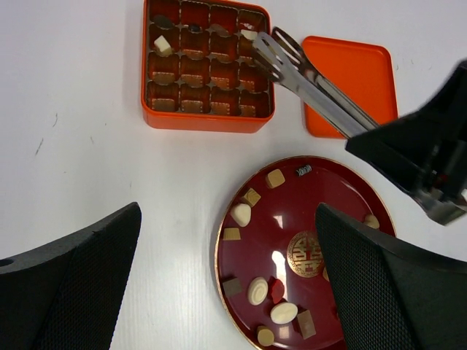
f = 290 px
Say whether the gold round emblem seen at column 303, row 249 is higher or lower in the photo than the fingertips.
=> The gold round emblem seen at column 303, row 249 is lower in the photo.
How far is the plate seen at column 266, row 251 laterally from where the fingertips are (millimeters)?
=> 52 mm right.
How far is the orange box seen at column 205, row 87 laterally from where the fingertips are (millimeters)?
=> 36 mm left.
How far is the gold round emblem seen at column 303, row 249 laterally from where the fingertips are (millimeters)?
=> 111 mm right.
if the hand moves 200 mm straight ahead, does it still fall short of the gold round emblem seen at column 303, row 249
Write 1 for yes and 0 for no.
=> 0
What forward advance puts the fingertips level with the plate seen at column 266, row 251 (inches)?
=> 4.1 in along the approach axis.
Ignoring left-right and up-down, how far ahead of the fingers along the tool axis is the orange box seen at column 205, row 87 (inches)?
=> Roughly 11.0 in ahead of the tips.
